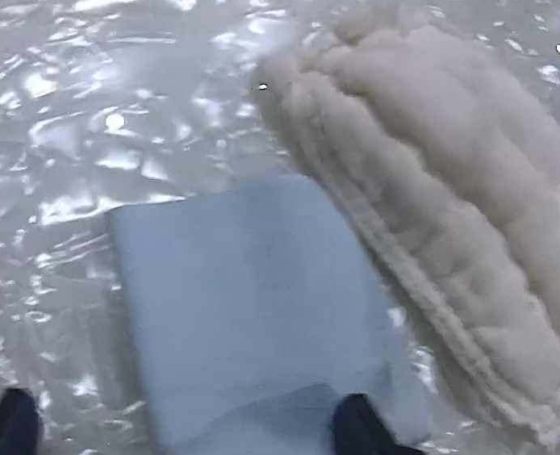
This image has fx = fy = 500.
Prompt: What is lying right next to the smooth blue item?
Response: A fluffy, off-white padded item is lying next to it.

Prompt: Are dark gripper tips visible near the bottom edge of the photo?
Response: Yes, two dark tips are visible near the bottom edge.

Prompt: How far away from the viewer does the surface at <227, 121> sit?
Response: 15.8 centimeters

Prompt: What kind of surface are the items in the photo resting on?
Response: Shiny, wrinkled clear plastic

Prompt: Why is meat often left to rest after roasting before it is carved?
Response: Resting helps the meat hold on to its juices when it is cut.

